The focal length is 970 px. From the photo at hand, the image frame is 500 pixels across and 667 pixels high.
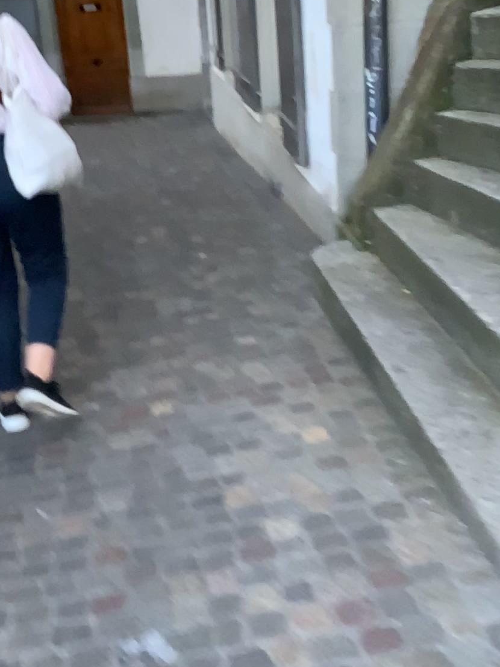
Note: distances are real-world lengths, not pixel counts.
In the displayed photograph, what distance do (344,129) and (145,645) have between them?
2987 millimetres

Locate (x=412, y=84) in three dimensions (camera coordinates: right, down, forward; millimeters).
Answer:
(722, -1104, 4243)

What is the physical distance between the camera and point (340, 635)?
7.42 feet

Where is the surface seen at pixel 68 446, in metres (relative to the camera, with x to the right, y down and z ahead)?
(-0.63, 0.39, 3.41)

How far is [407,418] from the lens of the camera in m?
3.06

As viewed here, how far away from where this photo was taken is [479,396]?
3032 mm

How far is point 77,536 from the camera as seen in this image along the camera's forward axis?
2815 millimetres

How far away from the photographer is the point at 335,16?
461 cm

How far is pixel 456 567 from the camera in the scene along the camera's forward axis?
2.46 meters

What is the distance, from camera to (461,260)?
3.59 metres

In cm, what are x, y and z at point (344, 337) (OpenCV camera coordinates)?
(38, 1, 397)

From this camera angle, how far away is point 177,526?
2798mm

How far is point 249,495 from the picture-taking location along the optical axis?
293 centimetres
